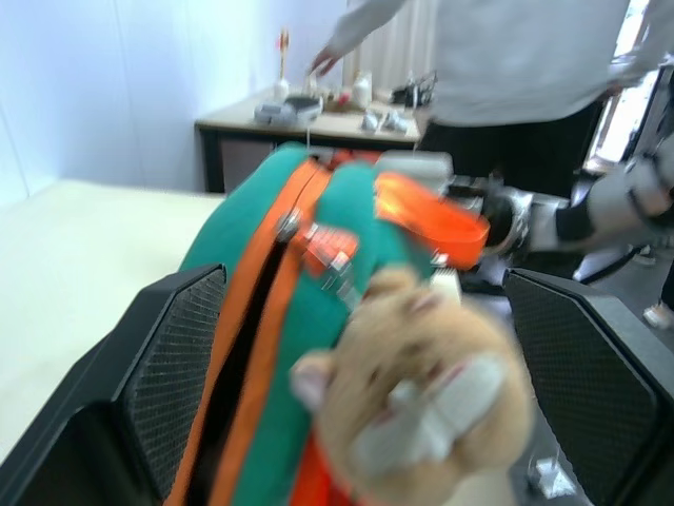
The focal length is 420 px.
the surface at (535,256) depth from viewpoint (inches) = 14.8
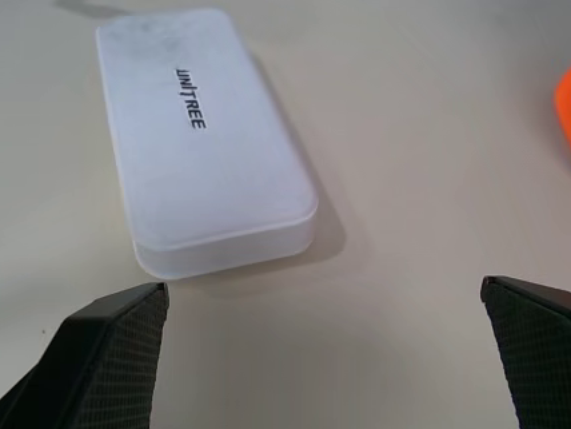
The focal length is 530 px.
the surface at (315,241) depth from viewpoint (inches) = 8.7
